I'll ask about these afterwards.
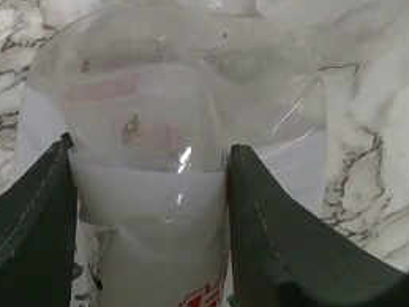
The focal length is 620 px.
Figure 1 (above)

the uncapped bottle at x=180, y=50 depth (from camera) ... 13.3 centimetres
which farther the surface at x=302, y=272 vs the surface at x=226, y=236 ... the surface at x=226, y=236
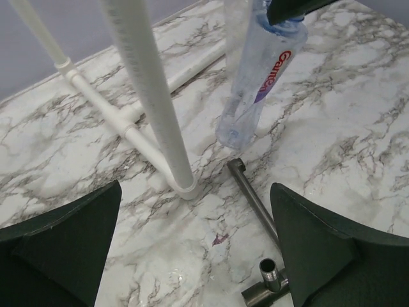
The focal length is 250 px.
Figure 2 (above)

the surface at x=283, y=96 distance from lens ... 47.3 centimetres
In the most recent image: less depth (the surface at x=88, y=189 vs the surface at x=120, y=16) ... the surface at x=120, y=16
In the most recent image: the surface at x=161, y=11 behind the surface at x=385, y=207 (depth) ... 25.6 centimetres
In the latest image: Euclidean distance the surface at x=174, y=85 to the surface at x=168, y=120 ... 28.9 centimetres
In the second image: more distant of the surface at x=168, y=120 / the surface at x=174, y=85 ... the surface at x=174, y=85
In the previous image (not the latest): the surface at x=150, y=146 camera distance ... 12.7 centimetres
